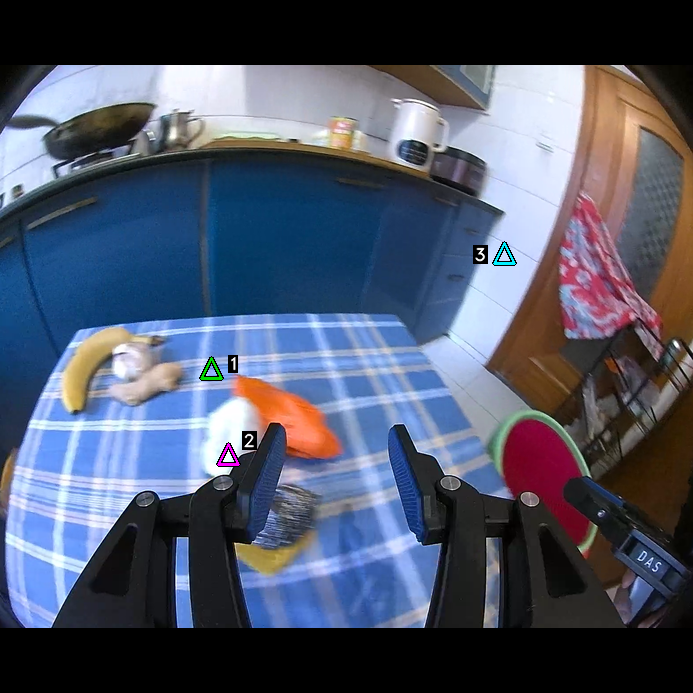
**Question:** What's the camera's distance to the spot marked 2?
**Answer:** 16.9 cm, roughly.

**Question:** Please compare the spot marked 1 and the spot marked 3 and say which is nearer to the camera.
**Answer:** The spot marked 1 is closer.

